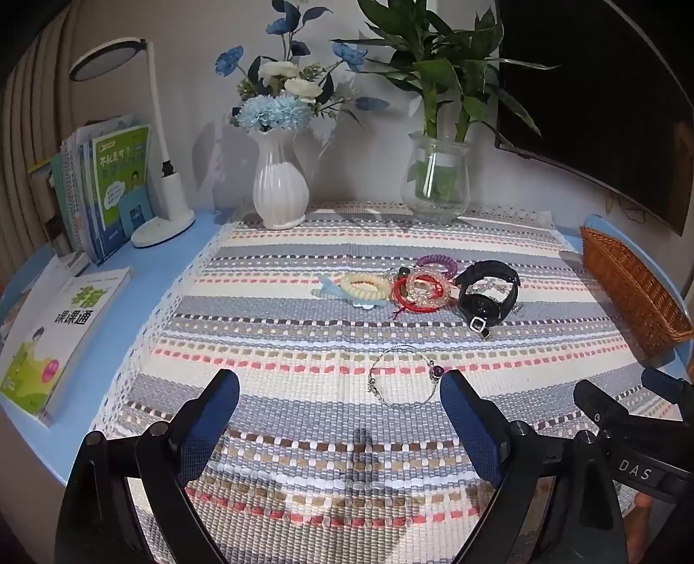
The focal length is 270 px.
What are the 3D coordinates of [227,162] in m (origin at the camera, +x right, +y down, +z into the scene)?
(-0.243, -0.285, 0.485)

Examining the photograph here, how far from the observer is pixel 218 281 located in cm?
32.5

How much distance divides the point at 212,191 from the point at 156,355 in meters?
0.434

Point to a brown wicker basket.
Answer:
[628,281]

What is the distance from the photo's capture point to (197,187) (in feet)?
1.695

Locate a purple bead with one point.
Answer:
(437, 372)

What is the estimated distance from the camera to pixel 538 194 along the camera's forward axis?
46.9cm

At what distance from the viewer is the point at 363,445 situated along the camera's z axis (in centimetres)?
16.7

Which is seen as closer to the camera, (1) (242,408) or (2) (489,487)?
(2) (489,487)

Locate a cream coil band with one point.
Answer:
(363, 286)

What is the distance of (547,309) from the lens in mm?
268

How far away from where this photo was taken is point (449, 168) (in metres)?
0.381

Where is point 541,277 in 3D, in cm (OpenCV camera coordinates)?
(30.1, -2.8, 32.2)

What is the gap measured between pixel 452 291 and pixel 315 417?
21.3cm

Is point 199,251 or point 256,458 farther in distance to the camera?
point 199,251

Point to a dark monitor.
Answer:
(598, 108)

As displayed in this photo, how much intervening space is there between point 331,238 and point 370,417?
0.285 m

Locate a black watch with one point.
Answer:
(489, 295)

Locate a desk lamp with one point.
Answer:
(167, 207)

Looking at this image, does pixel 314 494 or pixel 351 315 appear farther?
pixel 351 315

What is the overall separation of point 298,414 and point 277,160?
35.3 cm

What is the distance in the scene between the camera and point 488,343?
0.769ft

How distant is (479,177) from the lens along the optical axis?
473mm
